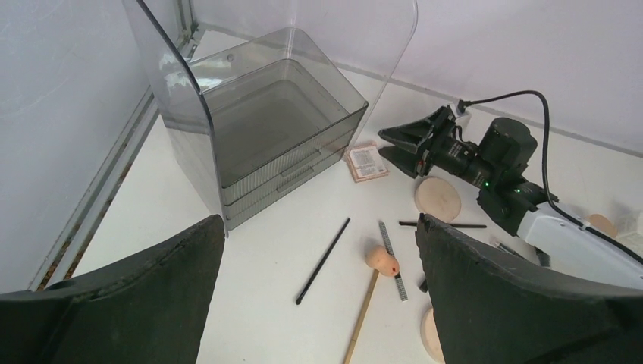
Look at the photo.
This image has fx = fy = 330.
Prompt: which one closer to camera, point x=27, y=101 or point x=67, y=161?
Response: point x=27, y=101

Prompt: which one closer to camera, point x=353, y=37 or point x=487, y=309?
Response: point x=487, y=309

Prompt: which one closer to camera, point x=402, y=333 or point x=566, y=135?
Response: point x=402, y=333

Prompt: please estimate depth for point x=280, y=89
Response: approx. 59.8 centimetres

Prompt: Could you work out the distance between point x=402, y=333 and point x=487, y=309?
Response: approx. 45.4 centimetres

